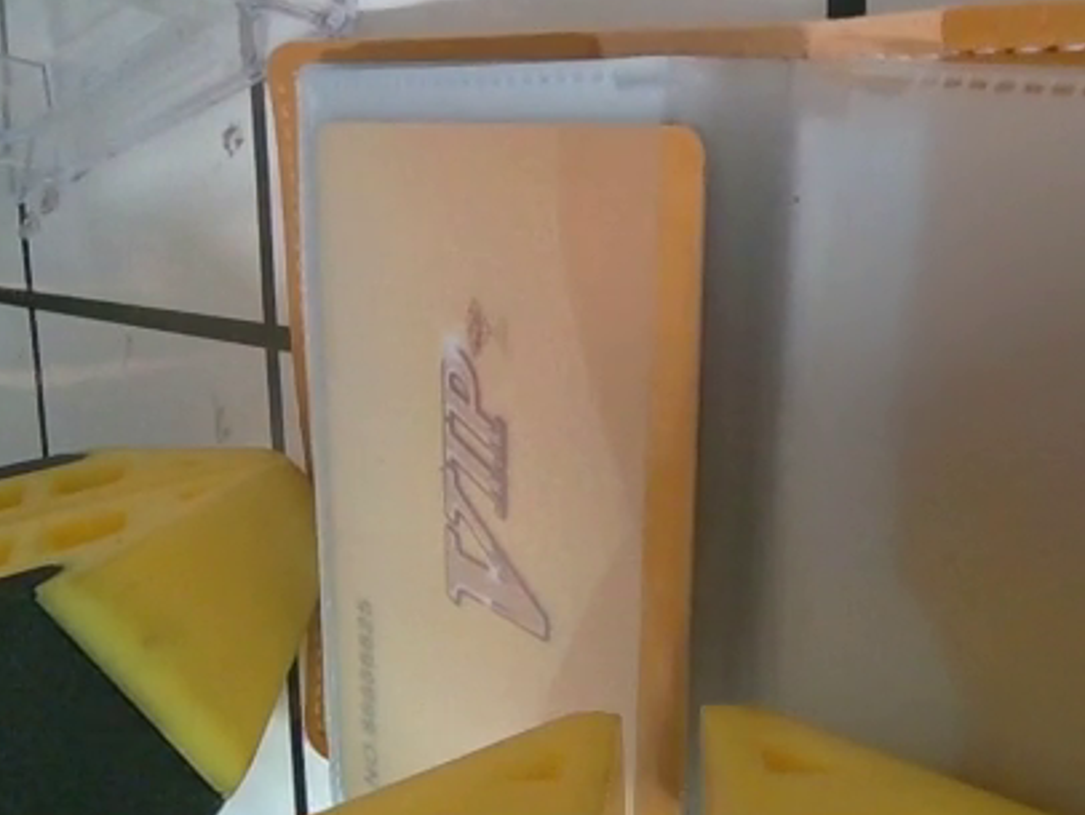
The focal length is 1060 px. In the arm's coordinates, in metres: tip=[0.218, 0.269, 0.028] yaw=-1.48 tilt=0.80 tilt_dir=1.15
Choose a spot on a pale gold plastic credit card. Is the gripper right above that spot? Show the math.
Pale gold plastic credit card: pixel (495, 442)
Where the gripper would land: (675, 757)
Offset right in the image ≈ -0.022 m
Offset up in the image ≈ 0.026 m
Image right, in the arm's axes = (cos(yaw), sin(yaw)) = (cos(-1.48), sin(-1.48)) = (0.091, -0.996)
Image up, in the arm's axes = (-sin(yaw), cos(yaw)) = (0.996, 0.091)
Move = offset right × image right + offset up × image up = -0.022 × (0.091, -0.996) + 0.026 × (0.996, 0.091) = (0.024, 0.024) m
Goal = tip + move = (0.218, 0.269) + (0.024, 0.024) = (0.242, 0.293) m
Length of the move = √(0.024² + 0.024²) = 0.034 m
Lined up (within 0.02 m)? 0.034 ≥ 0.02, so no
